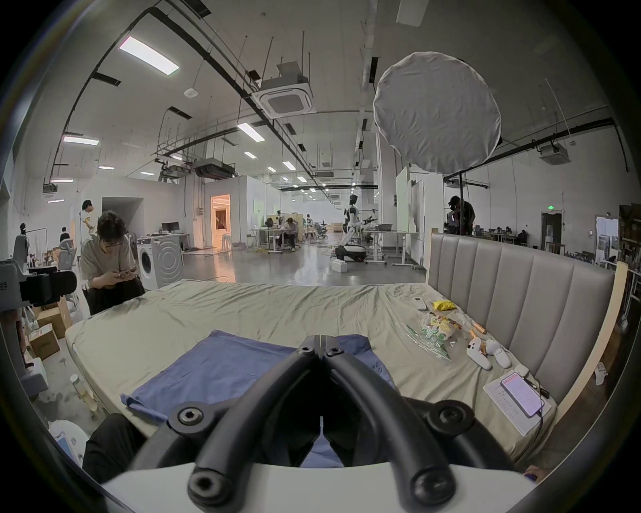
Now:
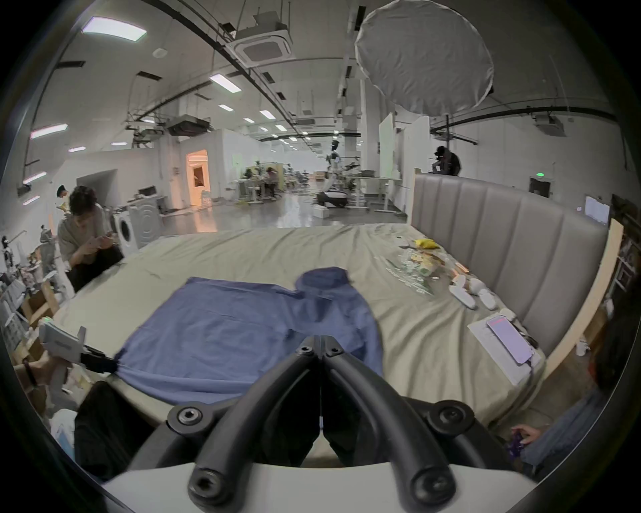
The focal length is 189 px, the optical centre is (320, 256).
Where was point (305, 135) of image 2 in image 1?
[324, 187]
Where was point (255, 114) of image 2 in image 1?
[277, 163]
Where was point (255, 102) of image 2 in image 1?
[278, 152]
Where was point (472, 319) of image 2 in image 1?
[487, 380]
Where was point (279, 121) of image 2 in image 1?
[300, 172]
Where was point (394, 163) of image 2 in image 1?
[410, 216]
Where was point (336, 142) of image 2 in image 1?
[354, 197]
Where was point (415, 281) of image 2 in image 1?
[434, 347]
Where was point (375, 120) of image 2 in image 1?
[390, 171]
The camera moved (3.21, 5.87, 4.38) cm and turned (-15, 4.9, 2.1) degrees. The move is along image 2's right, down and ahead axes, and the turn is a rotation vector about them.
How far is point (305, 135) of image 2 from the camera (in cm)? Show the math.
Same point in image 1: (324, 187)
Lens distortion: too large to triangulate
Depth ≈ 665.6 cm
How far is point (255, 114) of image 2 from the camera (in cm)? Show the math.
Same point in image 1: (277, 163)
Lens distortion: too large to triangulate
Depth ≈ 597.2 cm
